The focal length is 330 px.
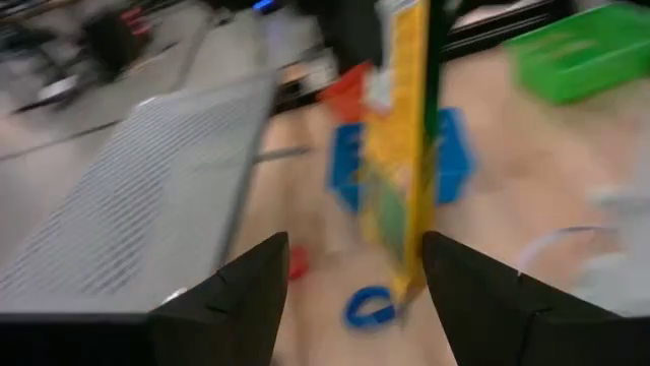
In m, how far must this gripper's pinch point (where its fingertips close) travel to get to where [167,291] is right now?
0.166

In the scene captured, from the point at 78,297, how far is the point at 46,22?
14.701ft

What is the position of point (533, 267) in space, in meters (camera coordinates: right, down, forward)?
(0.187, 0.074, 0.296)

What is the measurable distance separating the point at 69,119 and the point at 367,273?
4008 millimetres

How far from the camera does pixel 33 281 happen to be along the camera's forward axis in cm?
26.0

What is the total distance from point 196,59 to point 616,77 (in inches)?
145.42

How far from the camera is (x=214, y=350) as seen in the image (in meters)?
0.051

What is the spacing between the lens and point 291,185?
1.514ft

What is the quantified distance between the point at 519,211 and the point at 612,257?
84 millimetres

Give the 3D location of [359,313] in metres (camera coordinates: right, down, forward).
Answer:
(0.029, 0.120, 0.308)

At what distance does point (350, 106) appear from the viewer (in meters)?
0.496

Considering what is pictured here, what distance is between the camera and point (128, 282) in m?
0.231

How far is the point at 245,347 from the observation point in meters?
0.065

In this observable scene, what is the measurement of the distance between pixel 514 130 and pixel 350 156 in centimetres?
21.1

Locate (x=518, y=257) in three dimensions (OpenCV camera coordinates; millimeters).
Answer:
(178, 67, 306)

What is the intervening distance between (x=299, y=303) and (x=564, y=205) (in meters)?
0.285

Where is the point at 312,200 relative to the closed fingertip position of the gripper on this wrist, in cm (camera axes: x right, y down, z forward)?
(-3.1, 0.0, 32.1)

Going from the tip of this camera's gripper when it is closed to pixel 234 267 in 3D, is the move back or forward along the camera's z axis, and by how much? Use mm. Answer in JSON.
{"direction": "back", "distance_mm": 33}

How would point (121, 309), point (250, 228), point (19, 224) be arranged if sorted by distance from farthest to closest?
point (19, 224)
point (250, 228)
point (121, 309)

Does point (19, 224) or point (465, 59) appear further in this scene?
point (19, 224)

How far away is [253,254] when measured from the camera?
85 mm

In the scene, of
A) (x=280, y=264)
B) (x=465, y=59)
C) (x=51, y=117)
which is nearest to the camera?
(x=280, y=264)

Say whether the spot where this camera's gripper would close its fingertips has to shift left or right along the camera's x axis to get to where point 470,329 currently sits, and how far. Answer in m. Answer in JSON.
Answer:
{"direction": "right", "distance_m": 0.024}

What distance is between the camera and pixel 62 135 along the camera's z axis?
3027 millimetres

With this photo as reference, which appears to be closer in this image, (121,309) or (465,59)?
(121,309)

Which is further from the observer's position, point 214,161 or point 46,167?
point 46,167

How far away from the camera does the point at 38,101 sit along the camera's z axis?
3.526 meters
